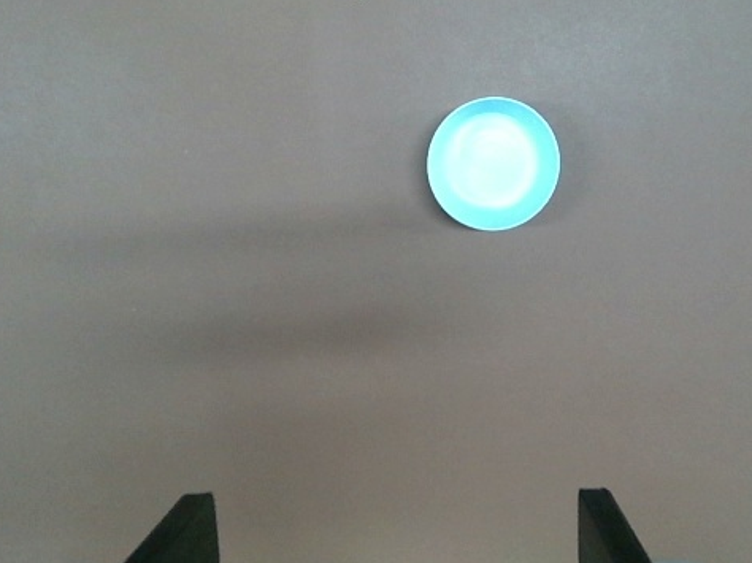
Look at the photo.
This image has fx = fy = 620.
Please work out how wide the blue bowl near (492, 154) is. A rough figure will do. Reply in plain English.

Around 122 mm, I'd say.

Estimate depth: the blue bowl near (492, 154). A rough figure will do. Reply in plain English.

The depth is 589 mm.

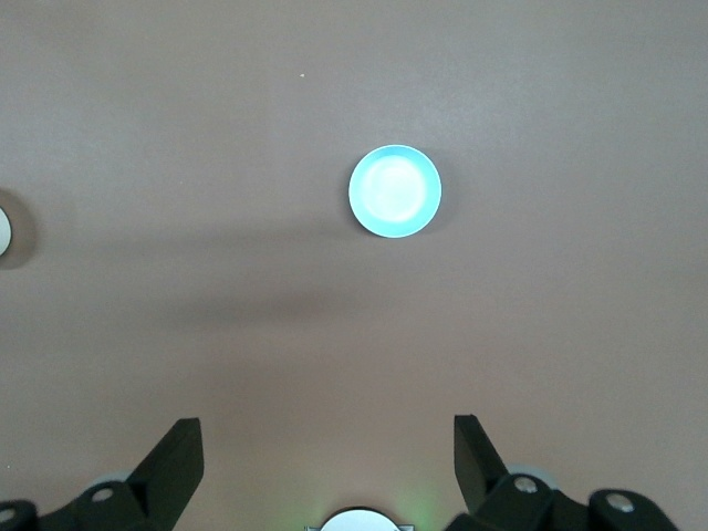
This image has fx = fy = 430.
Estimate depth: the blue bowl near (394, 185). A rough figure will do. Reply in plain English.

The depth is 591 mm.

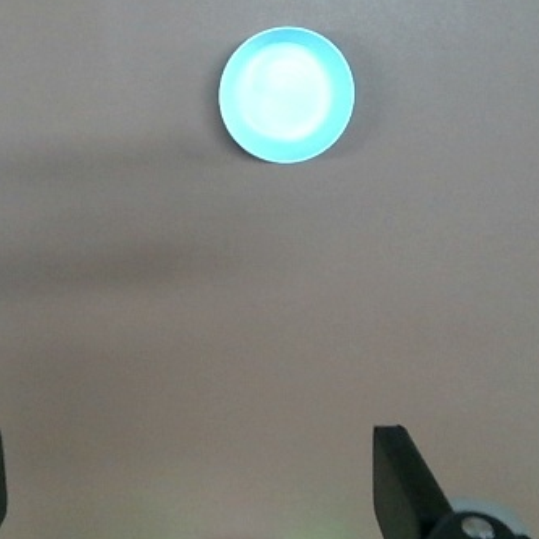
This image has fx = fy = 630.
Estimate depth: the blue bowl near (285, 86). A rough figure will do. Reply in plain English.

The depth is 590 mm.

